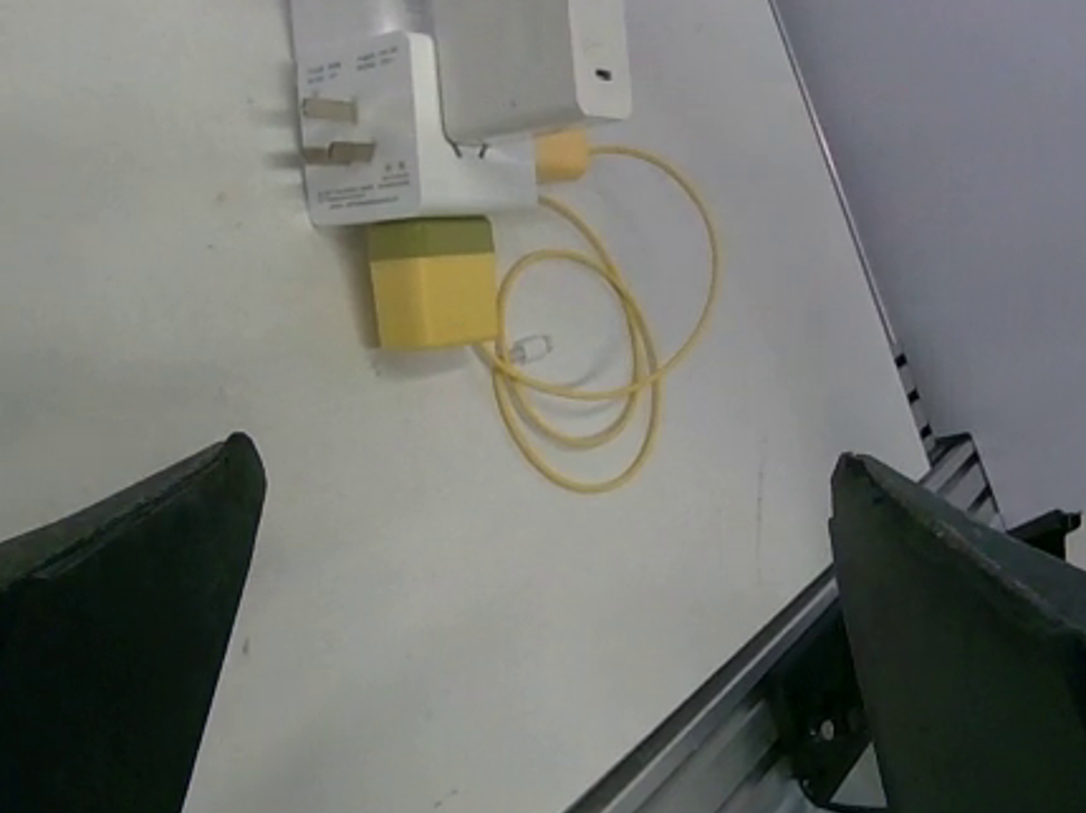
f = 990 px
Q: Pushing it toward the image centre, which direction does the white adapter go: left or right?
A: right
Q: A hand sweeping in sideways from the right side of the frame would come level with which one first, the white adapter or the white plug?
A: the white plug
